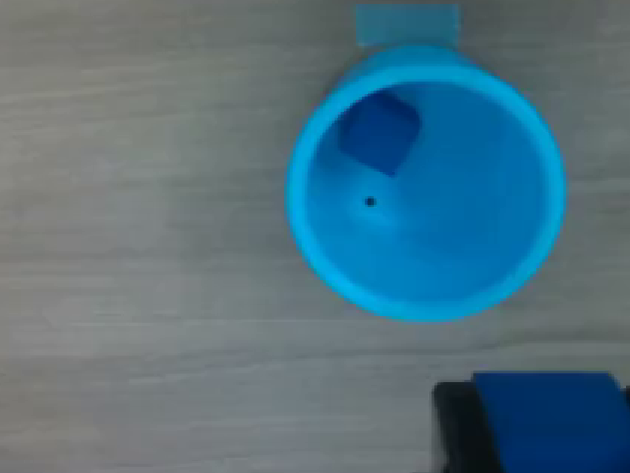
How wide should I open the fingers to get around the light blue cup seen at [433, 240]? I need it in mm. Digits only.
99

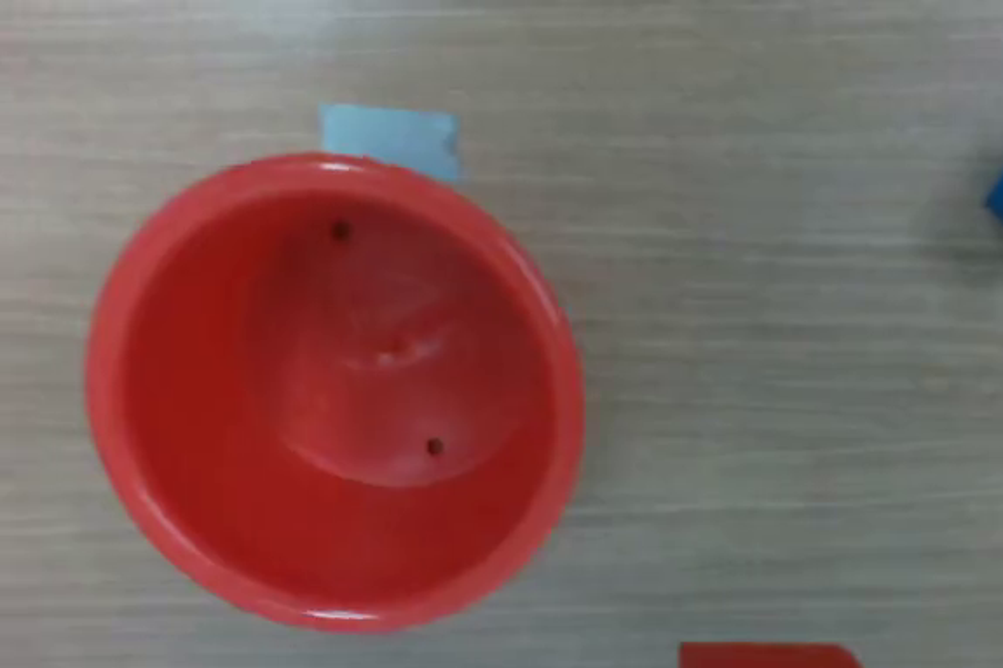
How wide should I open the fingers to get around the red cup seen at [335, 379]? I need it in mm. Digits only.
95

